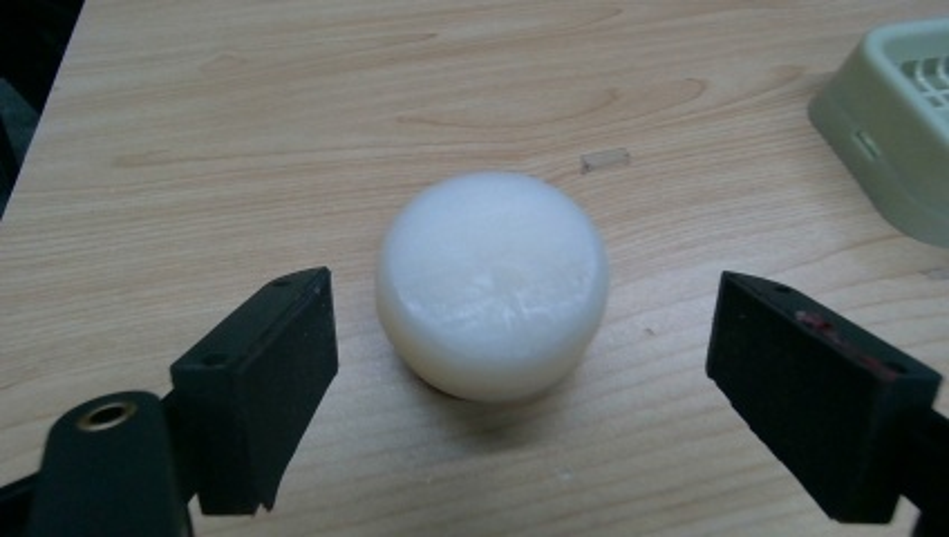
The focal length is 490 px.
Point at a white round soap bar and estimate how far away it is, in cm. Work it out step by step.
Position in the image: (493, 276)
Endpoints: (377, 286), (607, 286)
Apparent size = 607 - 377 = 230 px
Physical size ~ 6.1 cm
Depth = focal length * physical size / apparent size = 490 * 6.1 / 230 = 13.0 cm
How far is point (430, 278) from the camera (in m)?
0.12
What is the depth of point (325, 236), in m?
0.18
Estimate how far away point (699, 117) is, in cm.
20.9
